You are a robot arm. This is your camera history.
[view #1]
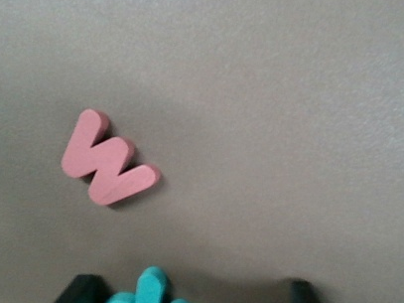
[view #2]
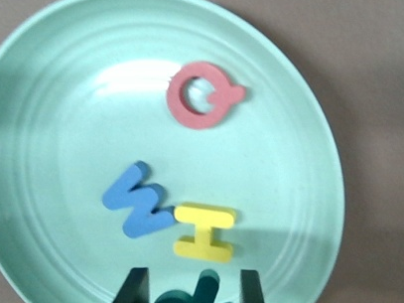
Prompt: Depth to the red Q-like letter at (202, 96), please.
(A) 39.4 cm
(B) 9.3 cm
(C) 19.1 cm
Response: (C) 19.1 cm

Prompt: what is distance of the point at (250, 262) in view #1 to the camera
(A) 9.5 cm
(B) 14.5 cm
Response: (B) 14.5 cm

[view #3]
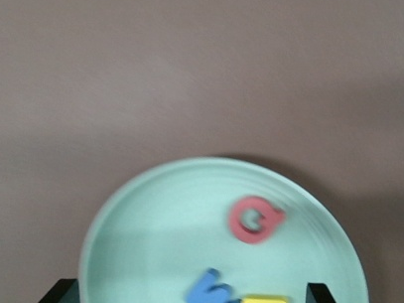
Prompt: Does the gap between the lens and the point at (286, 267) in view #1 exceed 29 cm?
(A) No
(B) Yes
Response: (A) No

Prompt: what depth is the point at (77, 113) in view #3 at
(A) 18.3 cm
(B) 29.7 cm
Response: (B) 29.7 cm

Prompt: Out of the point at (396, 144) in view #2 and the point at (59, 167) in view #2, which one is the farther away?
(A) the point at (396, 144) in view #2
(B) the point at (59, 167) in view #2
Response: (B) the point at (59, 167) in view #2

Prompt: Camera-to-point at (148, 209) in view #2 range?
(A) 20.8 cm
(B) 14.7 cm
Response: (A) 20.8 cm

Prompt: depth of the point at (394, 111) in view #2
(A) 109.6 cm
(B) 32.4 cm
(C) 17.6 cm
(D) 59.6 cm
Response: (C) 17.6 cm

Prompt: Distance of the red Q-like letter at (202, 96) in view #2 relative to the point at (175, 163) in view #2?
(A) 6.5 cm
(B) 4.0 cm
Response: (B) 4.0 cm

